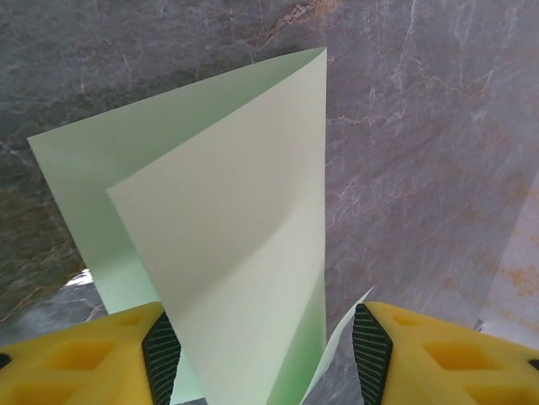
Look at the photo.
Query: In its own camera frame, must the tool tip rise or drop to point straight at the pale green paper seen at 86,156?
Result: up
Query: Left/right offset of the pale green paper seen at 86,156 with respect to the end effector (cm)?
Result: left by 4.3 cm
Query: fingertips to the pale green paper seen at 86,156, forward component along the gripper's pointing direction only (cm)?
Result: 1.2 cm
